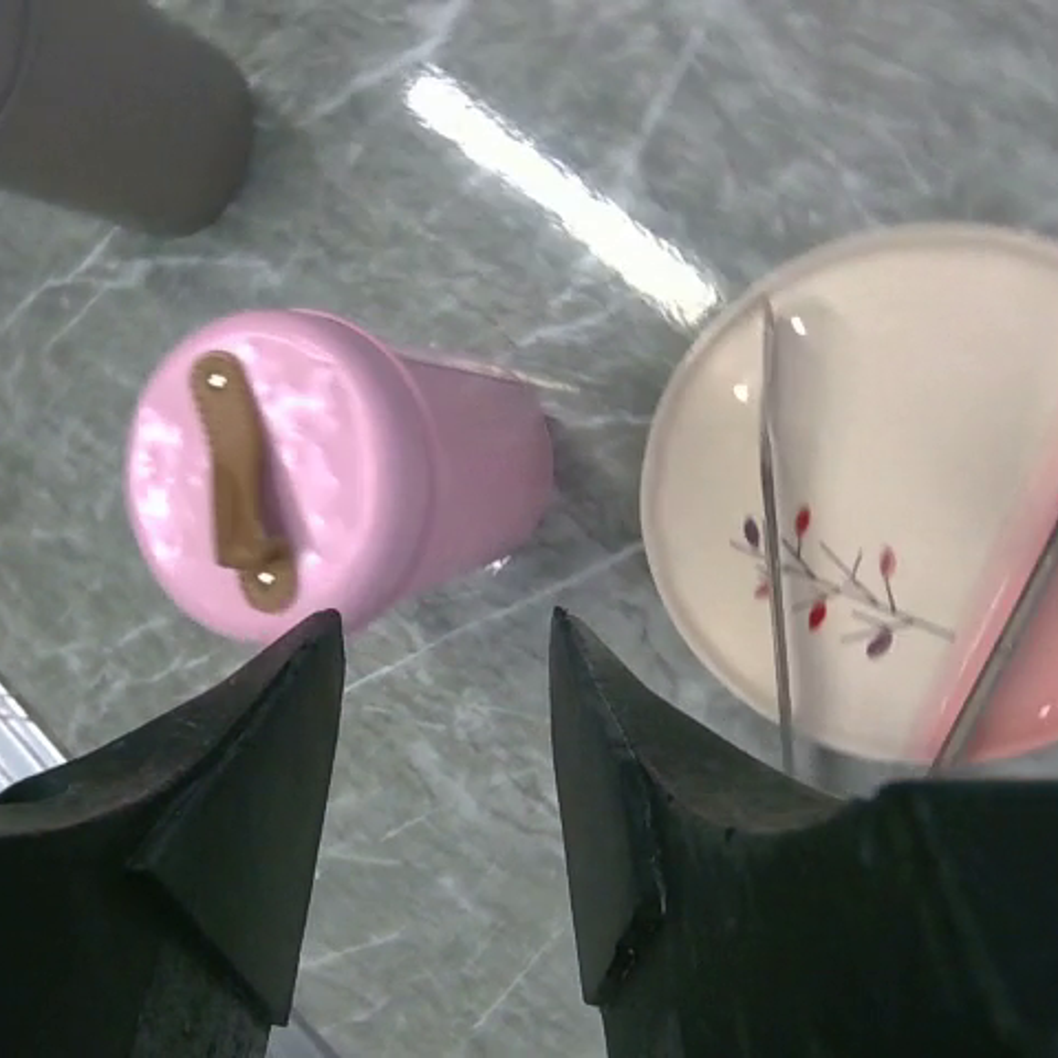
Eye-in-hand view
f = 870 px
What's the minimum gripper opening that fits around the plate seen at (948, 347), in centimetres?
15.3 centimetres
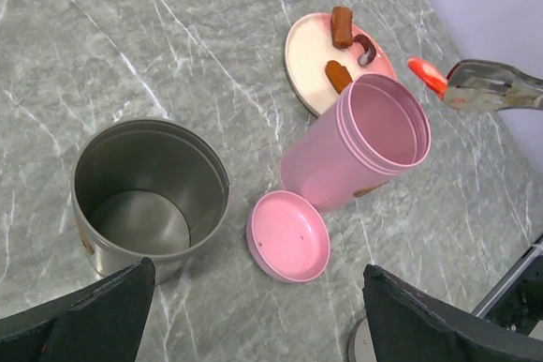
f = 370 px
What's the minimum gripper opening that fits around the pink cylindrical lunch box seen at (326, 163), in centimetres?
9.6 centimetres
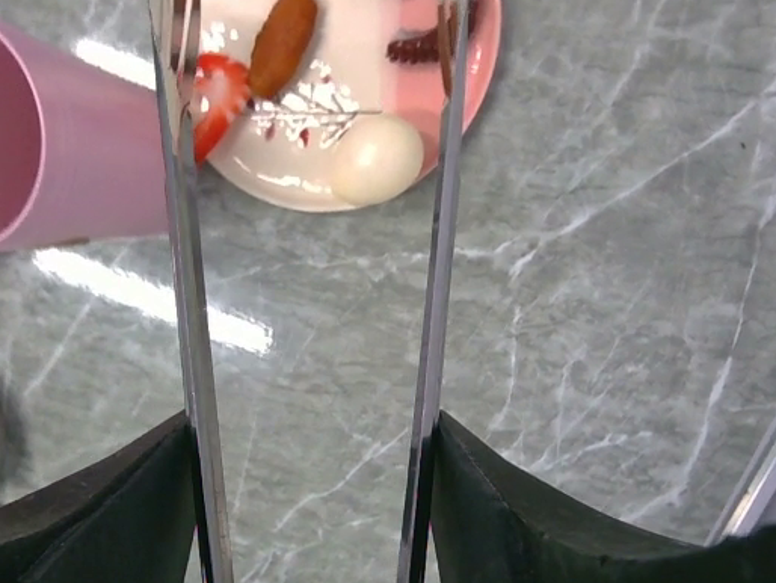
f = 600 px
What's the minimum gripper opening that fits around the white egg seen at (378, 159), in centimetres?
5.4 centimetres
